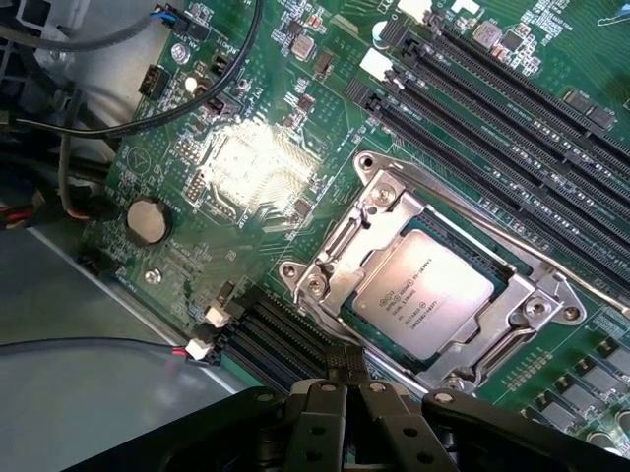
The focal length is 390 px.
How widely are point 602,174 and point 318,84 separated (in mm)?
103

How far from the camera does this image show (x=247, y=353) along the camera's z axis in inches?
6.94

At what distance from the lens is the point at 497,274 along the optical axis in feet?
0.46

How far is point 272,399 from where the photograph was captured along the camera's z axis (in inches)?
3.91

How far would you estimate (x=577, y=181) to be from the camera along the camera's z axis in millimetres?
124

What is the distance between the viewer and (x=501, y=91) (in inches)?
5.08

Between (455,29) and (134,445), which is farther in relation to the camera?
(455,29)

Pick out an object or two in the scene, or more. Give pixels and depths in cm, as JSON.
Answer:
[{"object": "green circuit board", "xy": [168, 167], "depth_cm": 17.0}, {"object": "cpu", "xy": [423, 296], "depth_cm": 14.5}]

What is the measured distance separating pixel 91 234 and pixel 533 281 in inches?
7.74

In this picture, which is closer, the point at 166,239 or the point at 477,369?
the point at 477,369

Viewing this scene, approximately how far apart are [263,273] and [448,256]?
0.08 meters

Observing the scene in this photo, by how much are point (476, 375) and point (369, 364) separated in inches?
1.67

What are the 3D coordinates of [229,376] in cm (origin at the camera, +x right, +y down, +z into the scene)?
(-4.0, 6.4, 18.3)

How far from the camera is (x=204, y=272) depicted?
17.8 cm

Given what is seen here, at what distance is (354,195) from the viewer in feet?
0.50

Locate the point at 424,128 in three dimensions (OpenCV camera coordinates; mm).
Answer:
(39, -40, 137)

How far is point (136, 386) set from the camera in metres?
0.15

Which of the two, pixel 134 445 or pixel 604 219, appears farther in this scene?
pixel 604 219
